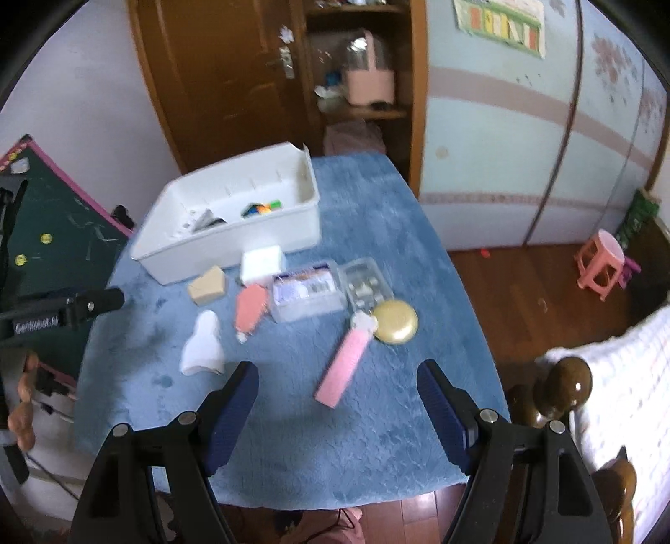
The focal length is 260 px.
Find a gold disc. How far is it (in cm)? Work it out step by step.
Pixel: (396, 322)
Opposite edges: (377, 323), (418, 319)
Size in pixels = √((418 − 377)² + (323 − 319)²) = 41 px
Physical size ≈ 4.5 cm
Distance = focal length × physical size ÷ size in pixels = 260 × 4.5 ÷ 41 = 28.5 cm
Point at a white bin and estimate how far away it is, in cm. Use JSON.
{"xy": [235, 251], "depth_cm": 34.1}
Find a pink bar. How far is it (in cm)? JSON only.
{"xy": [346, 364], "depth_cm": 24.7}
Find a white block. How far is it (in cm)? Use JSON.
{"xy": [262, 260], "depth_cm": 33.2}
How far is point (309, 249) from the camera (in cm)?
37.2
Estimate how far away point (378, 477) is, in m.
0.195
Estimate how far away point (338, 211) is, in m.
0.421
